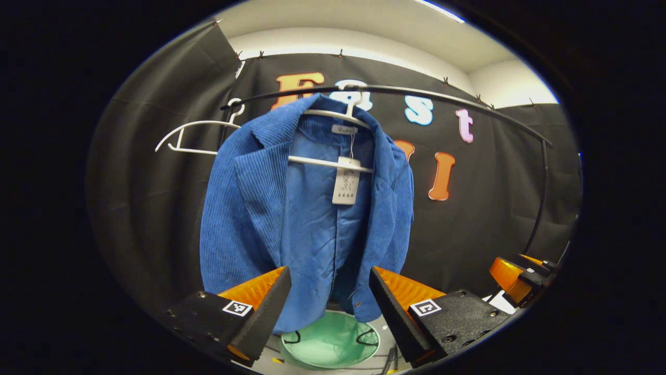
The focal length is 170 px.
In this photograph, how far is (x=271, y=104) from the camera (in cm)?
74.6

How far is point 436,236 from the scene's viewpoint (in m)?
0.80

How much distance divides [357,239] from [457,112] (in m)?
1.03

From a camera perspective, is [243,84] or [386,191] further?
[243,84]

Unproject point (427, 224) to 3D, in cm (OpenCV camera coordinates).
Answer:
(52.4, 22.5, 79.6)

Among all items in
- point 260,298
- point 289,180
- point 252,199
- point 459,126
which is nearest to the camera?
point 260,298

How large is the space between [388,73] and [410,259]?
1.28 meters

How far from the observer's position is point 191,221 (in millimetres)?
583

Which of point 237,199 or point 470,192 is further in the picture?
point 470,192

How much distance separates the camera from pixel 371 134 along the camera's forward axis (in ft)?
0.95

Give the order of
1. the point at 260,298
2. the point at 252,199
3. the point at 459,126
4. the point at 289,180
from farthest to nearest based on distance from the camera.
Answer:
the point at 459,126 → the point at 289,180 → the point at 252,199 → the point at 260,298

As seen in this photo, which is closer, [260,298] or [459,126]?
[260,298]

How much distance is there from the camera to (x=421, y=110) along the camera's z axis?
73.1 centimetres

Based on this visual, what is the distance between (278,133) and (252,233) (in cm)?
15.4

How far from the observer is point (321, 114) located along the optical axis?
24.2 centimetres

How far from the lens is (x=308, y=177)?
0.28 meters

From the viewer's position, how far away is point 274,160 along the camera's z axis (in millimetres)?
188

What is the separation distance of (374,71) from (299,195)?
0.99 m

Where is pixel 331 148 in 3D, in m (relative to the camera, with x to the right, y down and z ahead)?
(-0.001, -0.079, 0.282)

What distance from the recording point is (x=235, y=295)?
0.253ft

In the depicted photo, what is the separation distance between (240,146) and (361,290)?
421mm

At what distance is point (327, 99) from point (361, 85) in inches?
3.41

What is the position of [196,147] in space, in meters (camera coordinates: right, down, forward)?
(-0.655, -0.229, 0.583)
